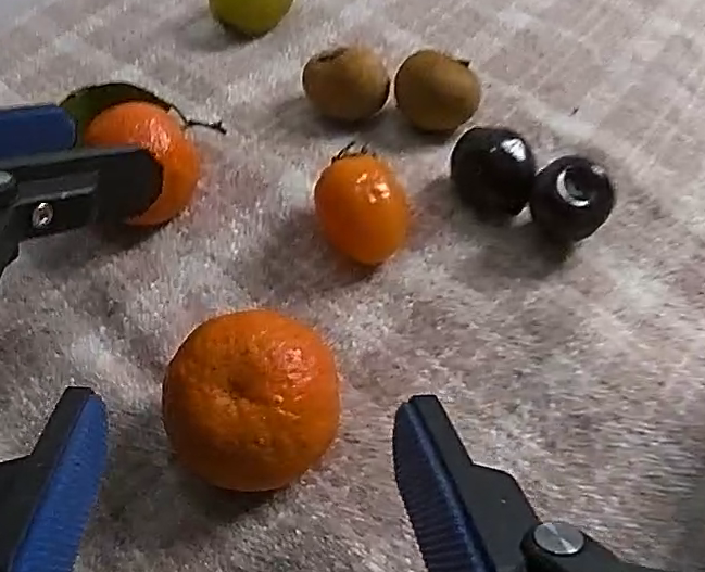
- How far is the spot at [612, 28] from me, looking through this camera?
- I'd estimate 23 centimetres.
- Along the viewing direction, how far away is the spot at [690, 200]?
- Somewhere near 19 centimetres.
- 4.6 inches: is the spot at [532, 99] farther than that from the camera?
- yes
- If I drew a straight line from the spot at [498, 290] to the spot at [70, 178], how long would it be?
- Somewhere around 11 centimetres.
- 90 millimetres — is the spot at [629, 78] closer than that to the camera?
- no
